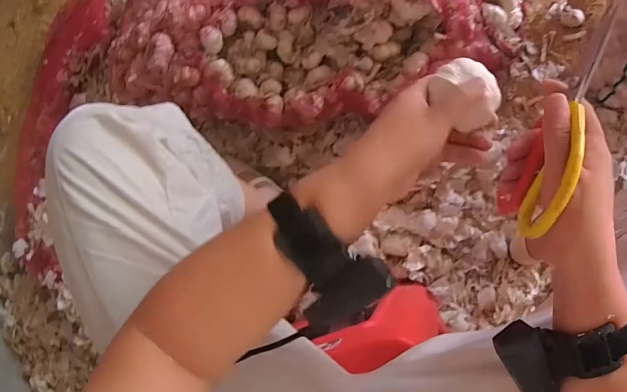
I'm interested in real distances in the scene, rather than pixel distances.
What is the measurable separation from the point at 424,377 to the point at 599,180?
228 millimetres

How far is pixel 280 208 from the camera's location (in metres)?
0.310

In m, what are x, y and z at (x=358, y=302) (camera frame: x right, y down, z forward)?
(0.031, 0.076, 0.307)

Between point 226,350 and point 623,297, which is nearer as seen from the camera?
point 623,297

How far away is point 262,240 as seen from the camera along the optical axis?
0.300 meters

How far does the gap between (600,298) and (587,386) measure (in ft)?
0.224

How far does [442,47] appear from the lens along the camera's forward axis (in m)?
0.699

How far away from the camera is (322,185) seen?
1.004 ft

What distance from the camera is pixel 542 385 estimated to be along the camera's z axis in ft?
0.857

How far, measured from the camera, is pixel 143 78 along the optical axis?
2.450 ft

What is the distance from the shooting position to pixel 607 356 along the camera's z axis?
0.746 ft

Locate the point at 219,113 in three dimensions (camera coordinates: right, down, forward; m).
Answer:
(-0.180, -0.149, 0.785)

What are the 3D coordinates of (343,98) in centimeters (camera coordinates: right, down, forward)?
(4.9, -16.7, 73.5)

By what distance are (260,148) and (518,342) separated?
0.664 meters

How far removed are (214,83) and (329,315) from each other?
0.542m

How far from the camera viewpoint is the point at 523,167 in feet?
1.013

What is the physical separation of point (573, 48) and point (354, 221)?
2.266 ft

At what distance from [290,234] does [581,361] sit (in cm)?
22.2

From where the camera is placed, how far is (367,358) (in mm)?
435
